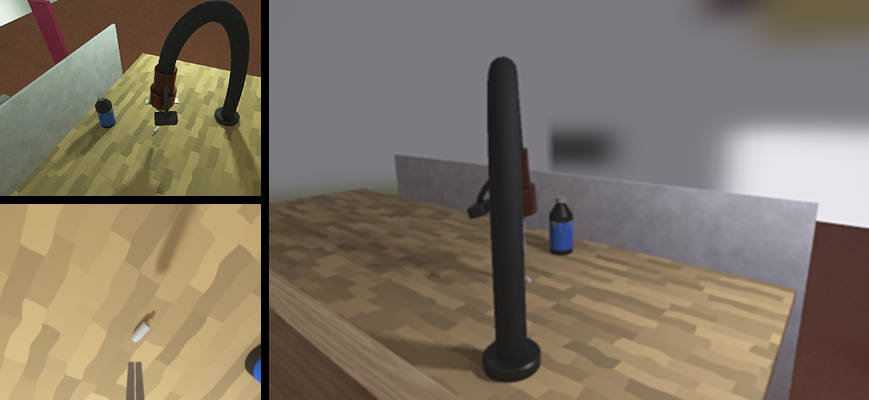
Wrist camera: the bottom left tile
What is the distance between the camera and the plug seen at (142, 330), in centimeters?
16.8

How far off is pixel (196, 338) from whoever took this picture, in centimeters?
18.7

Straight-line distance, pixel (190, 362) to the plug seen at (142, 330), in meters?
0.102

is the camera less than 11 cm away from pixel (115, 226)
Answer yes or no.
no

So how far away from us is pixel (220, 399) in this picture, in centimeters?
22.1

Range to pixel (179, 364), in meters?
0.199

